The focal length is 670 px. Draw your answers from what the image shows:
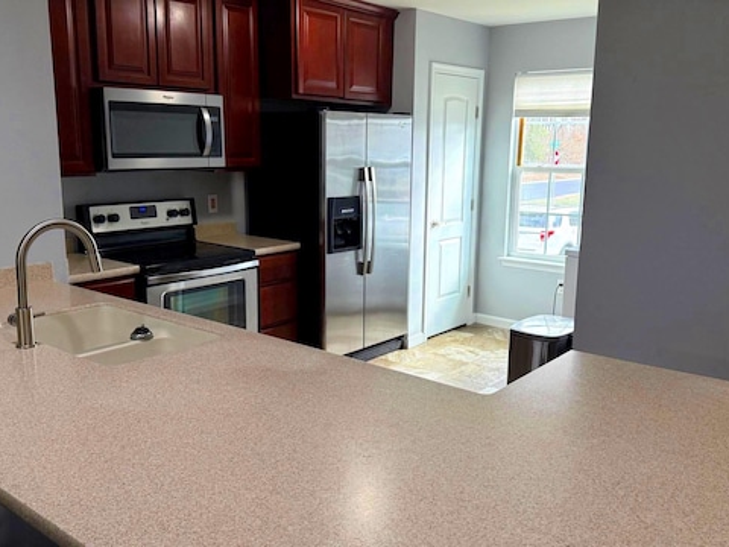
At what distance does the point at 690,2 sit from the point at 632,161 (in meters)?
0.58

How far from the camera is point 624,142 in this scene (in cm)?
258

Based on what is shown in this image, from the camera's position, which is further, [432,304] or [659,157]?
[432,304]

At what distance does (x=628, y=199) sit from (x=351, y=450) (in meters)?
1.90

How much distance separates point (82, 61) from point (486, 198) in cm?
315

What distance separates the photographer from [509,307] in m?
5.29

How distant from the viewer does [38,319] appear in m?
2.04

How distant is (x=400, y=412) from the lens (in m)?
1.31

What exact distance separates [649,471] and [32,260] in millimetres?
2221

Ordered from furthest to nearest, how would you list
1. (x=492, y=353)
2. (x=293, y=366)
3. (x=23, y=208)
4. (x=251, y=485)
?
(x=492, y=353)
(x=23, y=208)
(x=293, y=366)
(x=251, y=485)

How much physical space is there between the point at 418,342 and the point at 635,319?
2.33 metres

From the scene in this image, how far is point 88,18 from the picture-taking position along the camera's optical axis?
3076 mm

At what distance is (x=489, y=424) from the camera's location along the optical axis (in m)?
1.26

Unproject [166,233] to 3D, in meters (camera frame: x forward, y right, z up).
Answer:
(3.86, -1.14, 0.23)

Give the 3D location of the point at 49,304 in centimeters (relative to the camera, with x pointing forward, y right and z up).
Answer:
(216, -101, -10)

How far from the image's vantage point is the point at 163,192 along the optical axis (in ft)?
12.8

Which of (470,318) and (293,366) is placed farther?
(470,318)

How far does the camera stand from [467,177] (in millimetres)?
5095

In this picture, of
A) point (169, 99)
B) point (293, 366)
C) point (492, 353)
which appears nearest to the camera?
point (293, 366)

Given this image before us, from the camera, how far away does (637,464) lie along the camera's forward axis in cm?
111

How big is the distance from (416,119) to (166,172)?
1702 millimetres

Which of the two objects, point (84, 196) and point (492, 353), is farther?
point (492, 353)

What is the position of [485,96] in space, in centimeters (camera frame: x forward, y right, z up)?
(510, 92, 135)
